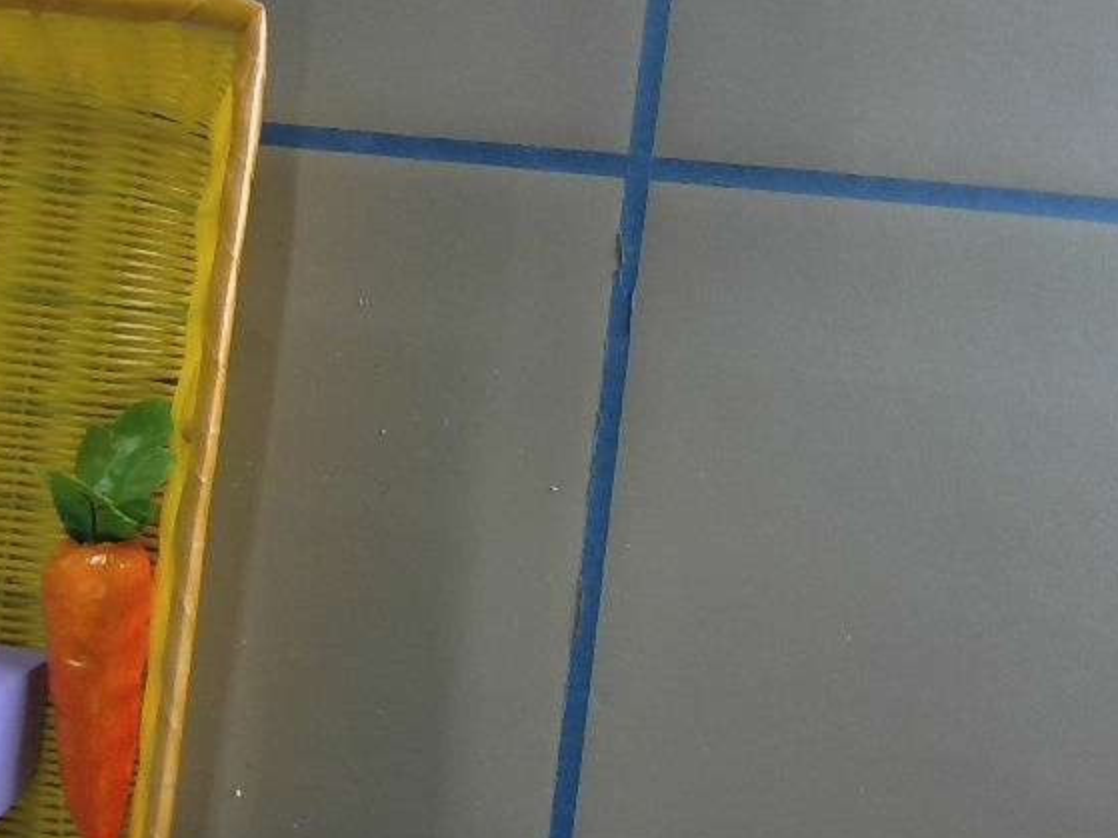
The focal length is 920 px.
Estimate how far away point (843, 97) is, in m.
0.39
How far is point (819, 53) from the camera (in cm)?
38.8
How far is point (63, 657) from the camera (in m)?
0.37
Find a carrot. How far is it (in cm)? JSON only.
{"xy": [97, 581], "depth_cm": 36.5}
